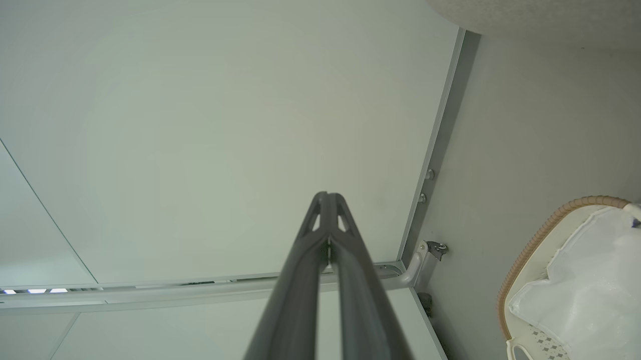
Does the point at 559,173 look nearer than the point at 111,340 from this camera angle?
Yes

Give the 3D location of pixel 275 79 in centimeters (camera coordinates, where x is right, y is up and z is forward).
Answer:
(-11.0, 24.4, 59.2)

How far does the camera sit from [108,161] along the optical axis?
0.63 metres

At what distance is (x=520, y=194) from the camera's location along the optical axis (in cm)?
48.7

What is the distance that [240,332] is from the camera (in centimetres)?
70.2

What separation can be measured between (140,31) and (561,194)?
2.870 ft

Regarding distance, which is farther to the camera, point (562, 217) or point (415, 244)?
point (415, 244)

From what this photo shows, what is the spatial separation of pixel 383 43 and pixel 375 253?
707 mm

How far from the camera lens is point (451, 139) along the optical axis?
2.309ft

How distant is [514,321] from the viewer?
368mm

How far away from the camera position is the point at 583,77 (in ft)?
1.17

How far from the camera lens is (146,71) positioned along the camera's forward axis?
547 millimetres

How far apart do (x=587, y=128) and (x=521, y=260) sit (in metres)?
0.23

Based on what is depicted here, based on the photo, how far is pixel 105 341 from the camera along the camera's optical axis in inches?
25.88

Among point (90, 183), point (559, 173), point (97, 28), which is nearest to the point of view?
point (559, 173)

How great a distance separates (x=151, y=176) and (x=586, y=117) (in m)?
0.93

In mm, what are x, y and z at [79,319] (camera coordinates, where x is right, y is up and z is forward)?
(-735, -429, 701)

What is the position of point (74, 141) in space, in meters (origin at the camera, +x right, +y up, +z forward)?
(-0.614, 0.095, 0.586)

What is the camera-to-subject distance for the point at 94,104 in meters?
0.56

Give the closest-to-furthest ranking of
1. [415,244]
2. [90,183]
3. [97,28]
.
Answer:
[97,28] → [90,183] → [415,244]

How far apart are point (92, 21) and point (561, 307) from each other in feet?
3.26

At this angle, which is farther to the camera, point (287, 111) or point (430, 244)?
point (430, 244)

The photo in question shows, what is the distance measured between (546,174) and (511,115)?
144 mm
